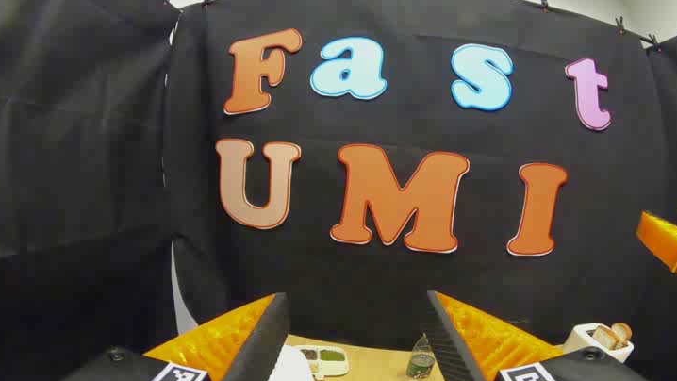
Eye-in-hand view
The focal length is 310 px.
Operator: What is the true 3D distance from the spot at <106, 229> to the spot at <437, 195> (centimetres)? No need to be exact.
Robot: 95 cm.
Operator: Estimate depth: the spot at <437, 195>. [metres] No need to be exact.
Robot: 0.75 m.
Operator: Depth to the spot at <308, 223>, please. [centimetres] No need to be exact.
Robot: 89 cm.
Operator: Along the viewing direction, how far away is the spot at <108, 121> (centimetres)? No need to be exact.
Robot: 72 cm.
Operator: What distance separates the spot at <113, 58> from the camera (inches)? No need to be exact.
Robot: 28 in.
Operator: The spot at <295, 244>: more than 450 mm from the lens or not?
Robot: Yes.
